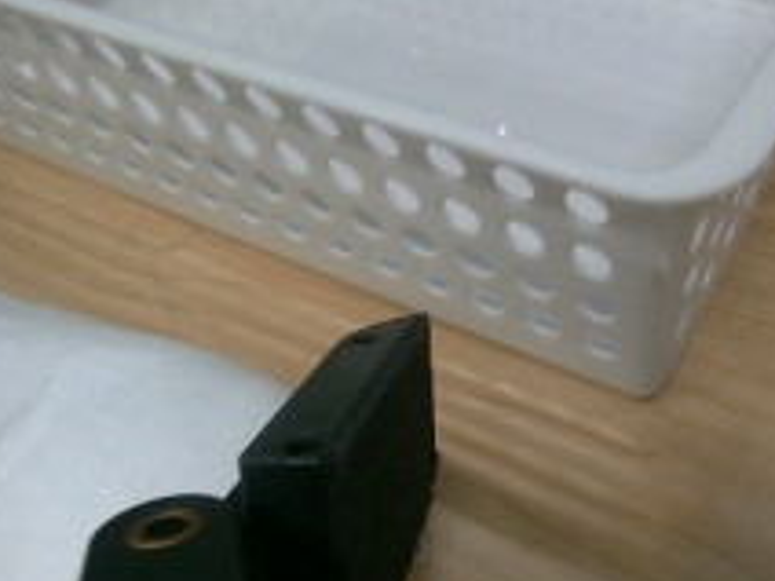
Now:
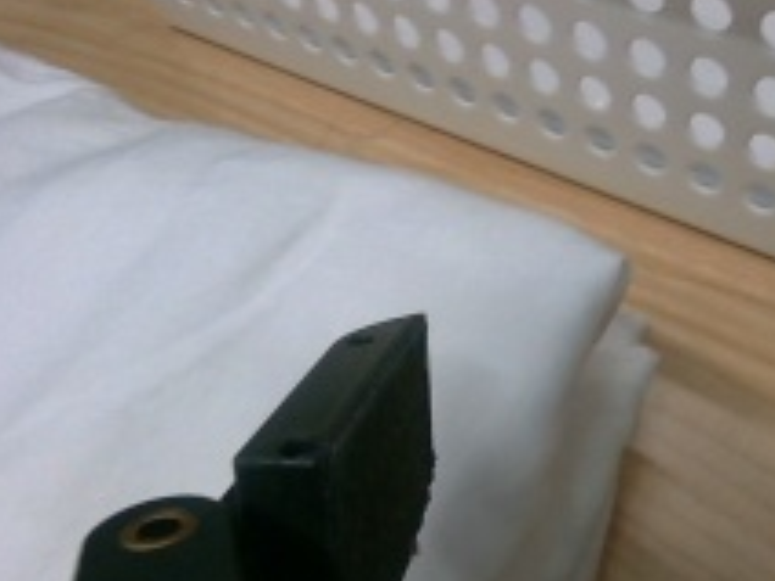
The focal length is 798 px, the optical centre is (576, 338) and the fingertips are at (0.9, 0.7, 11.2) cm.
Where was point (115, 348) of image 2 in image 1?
out of view
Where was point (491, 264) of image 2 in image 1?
[195, 464]
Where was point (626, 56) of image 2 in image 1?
[383, 193]
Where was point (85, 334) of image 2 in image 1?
out of view
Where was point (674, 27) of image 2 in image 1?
[418, 172]
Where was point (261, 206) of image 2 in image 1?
out of view
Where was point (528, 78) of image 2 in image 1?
[301, 203]
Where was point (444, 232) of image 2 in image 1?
[159, 420]
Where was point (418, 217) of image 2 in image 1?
[134, 404]
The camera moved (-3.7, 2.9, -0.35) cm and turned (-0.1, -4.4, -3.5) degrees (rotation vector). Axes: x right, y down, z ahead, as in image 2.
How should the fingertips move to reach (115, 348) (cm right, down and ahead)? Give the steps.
In image 1: out of view, so can't triangulate
Depth ≈ 13.8 cm
Right of the camera = (x − centre x) × depth / focal length = (115 − 576) × 13.8 / 798 = -8.0 cm
Down from the camera = (y − centre y) × depth / focal length = (348 − 338) × 13.8 / 798 = 0.2 cm
Offset = (right, down, depth) − fingertips = (-8.0, 0.2, 13.8) − (0.9, 0.7, 11.2) = (-8.9, -0.5, 2.6) cm
Between the fingers? no
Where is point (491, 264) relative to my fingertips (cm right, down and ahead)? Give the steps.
In image 1: (195, 464)
Lens distortion: small
With the camera's turn undone = (195, 464) rotated by (0.1, 4.4, 3.5) degrees = (261, 438)
Shift in x = 261 − 491 = -230 px
Pixels from centre = 261 − 576 = -315 px
Depth = (focal length × move right − pixels from centre × move ahead) / shift = (798 × (-3.7) − (-315) × (-0.35)) / (-230) = (-2952.6 − 110.25) / (-230) = -3062.85 / (-230) = 13.3 cm
Right of the camera = (x − centre x) × depth / focal length = (491 − 576) × 13.3 / 798 = -1.4 cm
Down from the camera = (y − centre y) × depth / focal length = (264 − 338) × 13.3 / 798 = -1.2 cm
Offset = (right, down, depth) − fingertips = (-1.4, -1.2, 13.3) − (0.9, 0.7, 11.2) = (-2.3, -1.9, 2.1) cm
Between the fingers? no
